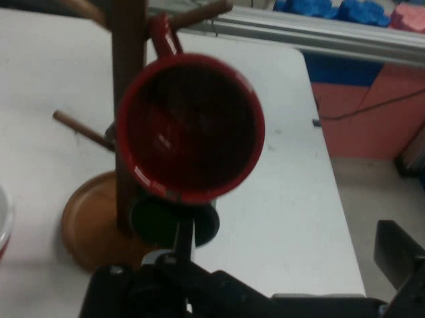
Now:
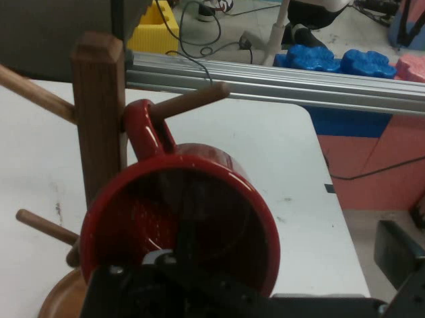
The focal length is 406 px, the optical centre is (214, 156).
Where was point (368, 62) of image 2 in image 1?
[363, 10]
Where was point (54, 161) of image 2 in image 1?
[68, 88]
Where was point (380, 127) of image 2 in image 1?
[371, 76]
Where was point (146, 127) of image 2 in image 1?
[165, 34]
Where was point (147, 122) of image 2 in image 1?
[165, 31]
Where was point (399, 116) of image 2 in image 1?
[390, 66]
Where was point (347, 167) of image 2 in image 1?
[338, 114]
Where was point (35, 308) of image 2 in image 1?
[59, 208]
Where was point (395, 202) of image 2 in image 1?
[381, 150]
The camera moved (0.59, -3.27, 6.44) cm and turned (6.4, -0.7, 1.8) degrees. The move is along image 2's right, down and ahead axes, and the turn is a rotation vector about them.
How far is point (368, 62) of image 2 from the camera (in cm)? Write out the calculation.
In image 1: (363, 10)
Lens distortion: small
Corrected for the turn = (363, 10) rotated by (-6.4, 0.7, -1.8) degrees = (360, 54)
Disparity in x = 360 - 368 = -8 px, too small to triangulate
Estimated depth: about 105.2 cm
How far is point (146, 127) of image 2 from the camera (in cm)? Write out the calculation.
In image 1: (165, 34)
Lens distortion: small
Corrected for the turn = (165, 34) rotated by (-6.4, 0.7, -1.8) degrees = (168, 84)
Disparity in y = 84 - 127 = -43 px
Pixels from centre = 84 - 156 = -72 px
Depth = (focal length * move down - pixels from centre * move ahead) / disparity = (406 * (-3.27) - (-72) * 6.44) / (-43) = (-1327.62 - (-463.68)) / (-43) = -863.94 / (-43) = 20.1 cm
